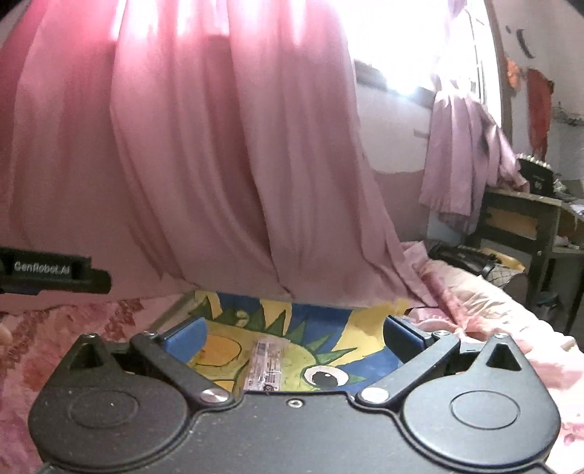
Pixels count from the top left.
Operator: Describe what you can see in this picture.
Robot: Two dark gripper fingers with grey pads reach in from the bottom toward a blue, yellow and green patterned surface holding a small pale printed item and a round whitish one, with long drapes and floral fabric behind and cluttered dark furniture on the right.
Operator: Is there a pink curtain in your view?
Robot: Yes, there is.
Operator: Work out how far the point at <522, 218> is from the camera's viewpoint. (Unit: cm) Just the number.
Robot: 64.4
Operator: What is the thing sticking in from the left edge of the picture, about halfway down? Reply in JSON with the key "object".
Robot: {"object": "black cylindrical object with pale lettering"}
